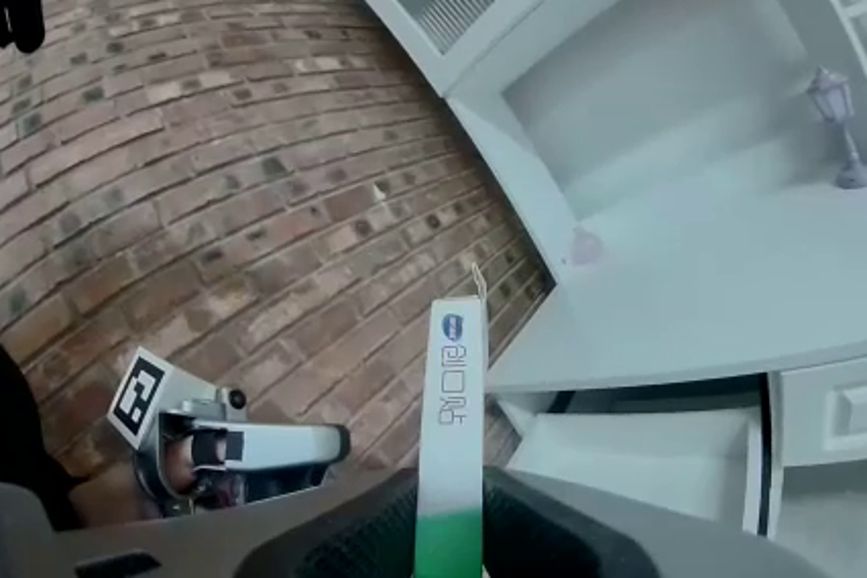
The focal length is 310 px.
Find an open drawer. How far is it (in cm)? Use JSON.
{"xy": [642, 460], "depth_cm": 40.4}
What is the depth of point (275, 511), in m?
0.07
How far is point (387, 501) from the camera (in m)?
0.08
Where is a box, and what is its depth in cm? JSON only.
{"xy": [454, 430], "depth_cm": 10.6}
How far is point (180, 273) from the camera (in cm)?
35.8
